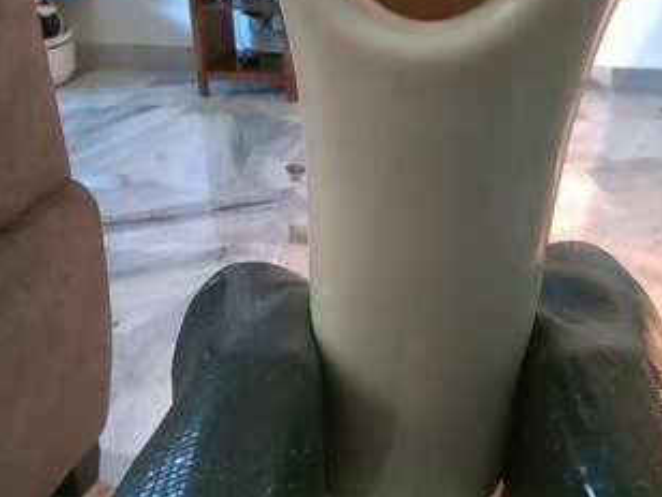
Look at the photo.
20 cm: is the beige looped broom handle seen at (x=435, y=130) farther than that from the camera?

no

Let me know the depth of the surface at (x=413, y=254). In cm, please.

7.0 cm

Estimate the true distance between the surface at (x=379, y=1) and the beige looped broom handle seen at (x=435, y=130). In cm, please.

1.2 cm

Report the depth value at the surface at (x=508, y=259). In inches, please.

2.8 in

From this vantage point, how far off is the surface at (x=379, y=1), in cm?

6.7 cm

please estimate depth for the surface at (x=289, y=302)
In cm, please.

8.8 cm

